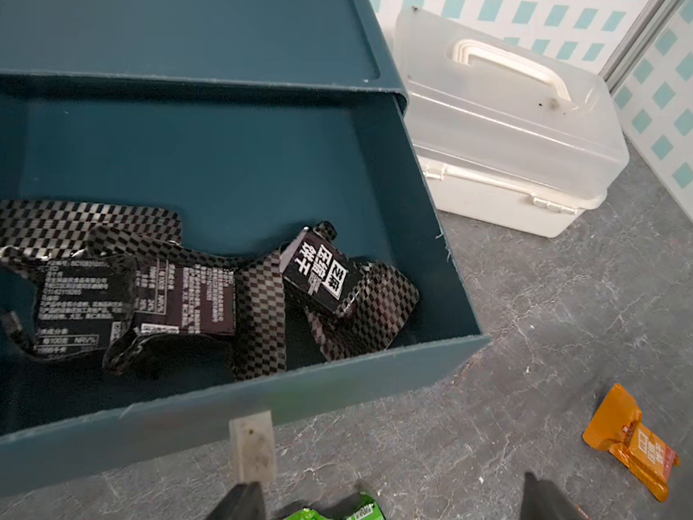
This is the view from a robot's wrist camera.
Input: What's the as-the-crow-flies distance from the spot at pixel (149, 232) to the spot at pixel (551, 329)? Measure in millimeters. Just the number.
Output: 384
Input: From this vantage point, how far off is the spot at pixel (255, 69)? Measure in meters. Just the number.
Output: 0.195
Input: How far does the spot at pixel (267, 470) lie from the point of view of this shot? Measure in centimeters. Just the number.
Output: 14.8
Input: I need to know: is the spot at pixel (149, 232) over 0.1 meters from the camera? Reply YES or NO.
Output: YES
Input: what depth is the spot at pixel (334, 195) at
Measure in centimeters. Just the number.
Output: 25.2
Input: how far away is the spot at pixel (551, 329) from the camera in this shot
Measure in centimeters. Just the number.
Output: 41.7
